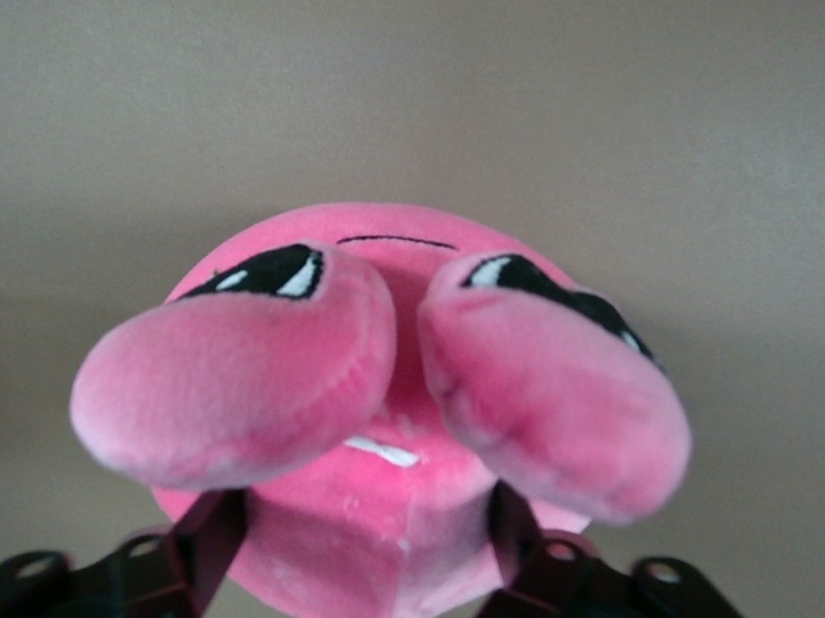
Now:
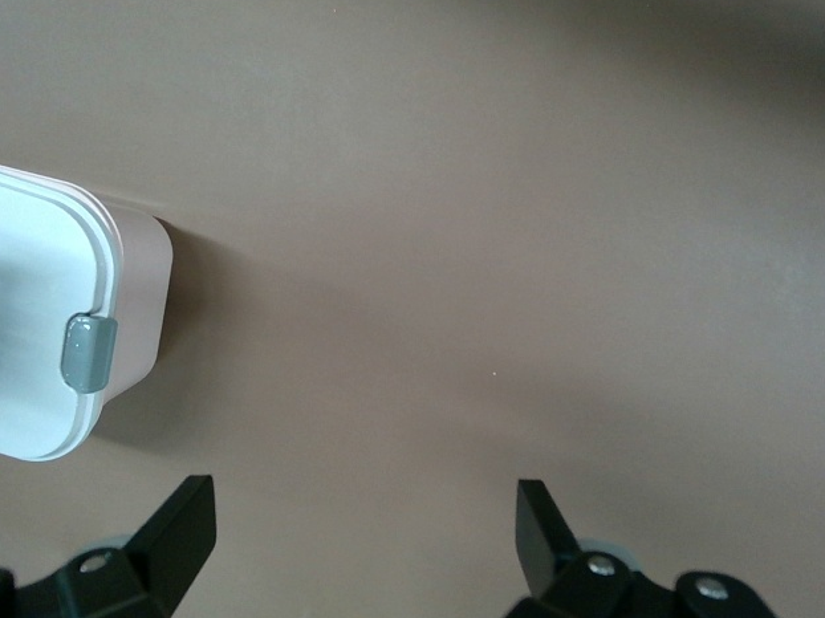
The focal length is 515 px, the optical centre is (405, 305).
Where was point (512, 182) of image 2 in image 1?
[470, 21]
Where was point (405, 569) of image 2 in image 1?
out of view
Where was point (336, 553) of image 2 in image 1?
out of view
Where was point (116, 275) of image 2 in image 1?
out of view
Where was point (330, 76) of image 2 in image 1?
out of view
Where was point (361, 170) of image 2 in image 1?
[134, 45]
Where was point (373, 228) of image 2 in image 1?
[186, 173]
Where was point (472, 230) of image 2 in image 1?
[399, 143]
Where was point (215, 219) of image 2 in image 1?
out of view
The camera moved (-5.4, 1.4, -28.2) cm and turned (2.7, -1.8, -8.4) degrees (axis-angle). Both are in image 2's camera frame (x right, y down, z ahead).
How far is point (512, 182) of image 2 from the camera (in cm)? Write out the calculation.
Match in image 1: (470, 21)
Lens distortion: small
Without the rotation = (470, 21) rotated by (-2.7, 1.8, 8.4) degrees = (523, 64)
Parallax in y = 64 − 182 = -118 px
Pixels from centre = 64 − 305 = -241 px
Depth = (focal length × move down − pixels from centre × move ahead) ÷ parallax = (515 × 1.4 − (-241) × (-28.2)) ÷ (-118) = (721 − 6796.2) ÷ (-118) = -6075.2 ÷ (-118) = 51.5 cm
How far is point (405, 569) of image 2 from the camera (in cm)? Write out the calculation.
Match in image 1: out of view, so can't triangulate
Depth by eye ≈ 58.6 cm
